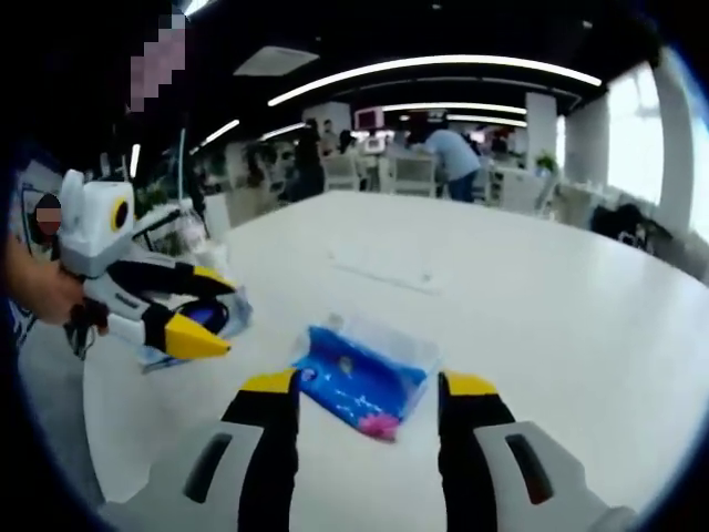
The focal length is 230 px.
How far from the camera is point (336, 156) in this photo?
2.764 metres

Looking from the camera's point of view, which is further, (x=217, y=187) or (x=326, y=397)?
(x=217, y=187)

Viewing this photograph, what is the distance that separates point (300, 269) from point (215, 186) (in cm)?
530.8

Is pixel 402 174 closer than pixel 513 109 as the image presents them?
Yes

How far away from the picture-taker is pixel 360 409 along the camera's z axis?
0.608ft

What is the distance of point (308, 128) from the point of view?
9.996ft

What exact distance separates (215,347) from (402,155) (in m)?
2.509

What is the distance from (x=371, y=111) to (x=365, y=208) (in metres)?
3.006

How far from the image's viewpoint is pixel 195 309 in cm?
30.9

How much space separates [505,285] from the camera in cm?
34.4

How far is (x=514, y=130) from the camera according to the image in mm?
3714

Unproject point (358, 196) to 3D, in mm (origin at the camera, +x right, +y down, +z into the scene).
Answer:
(-30, -314, 975)

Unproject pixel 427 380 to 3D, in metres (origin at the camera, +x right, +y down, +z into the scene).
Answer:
(0.051, 0.091, 0.174)

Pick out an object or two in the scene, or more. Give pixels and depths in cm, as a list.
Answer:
- long white power strip (382, 272): 40.8 cm
- white table (532, 299): 30.3 cm
- blue tissue pack (361, 374): 21.3 cm
- small blue-and-white packet (242, 310): 30.3 cm

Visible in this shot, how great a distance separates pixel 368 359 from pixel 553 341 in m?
0.243

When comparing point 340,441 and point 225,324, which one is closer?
point 340,441

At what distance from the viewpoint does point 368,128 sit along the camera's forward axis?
10.074 ft

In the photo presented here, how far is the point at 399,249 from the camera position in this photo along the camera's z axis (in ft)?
1.589
